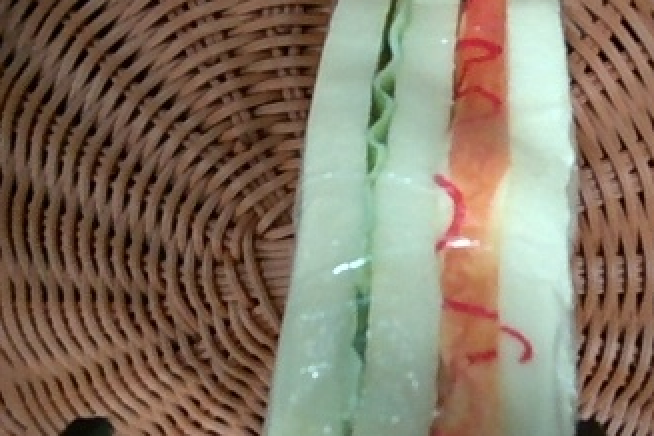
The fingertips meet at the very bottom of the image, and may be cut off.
in-plane offset from the gripper's centerline to the basket at (59, 157) - 0.080 m to the left, 0.051 m up.
in-plane offset from the gripper's centerline to the sandwich at (437, 355) - 0.018 m to the right, 0.030 m up.
remaining stroke from the gripper tips to the basket at (59, 157) - 0.056 m.
